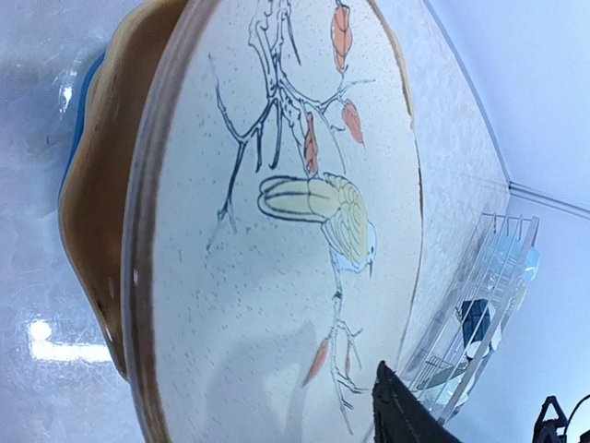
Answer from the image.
- How far apart, point to point, are the spot at (465, 173) and the spot at (464, 332) in m?
- 0.262 metres.
- Of the spot at (69, 142) and the spot at (514, 412), which is a longer way from the camera?
- The spot at (514, 412).
- Work out how far the spot at (551, 125) is from the camera's viewpoint. In m, please.
- 0.398 metres.
- Looking at this photo, what's the depth of the spot at (464, 332) in m?
- 0.474 metres.
- How far away from the viewer does the spot at (465, 173) sit in m?
- 0.421 metres.
- what is distance of the spot at (437, 220) to the camera
In m, please.
- 0.386 metres.
- Guess how far the spot at (456, 385) is from the lens. In m, please.
- 0.443 metres.
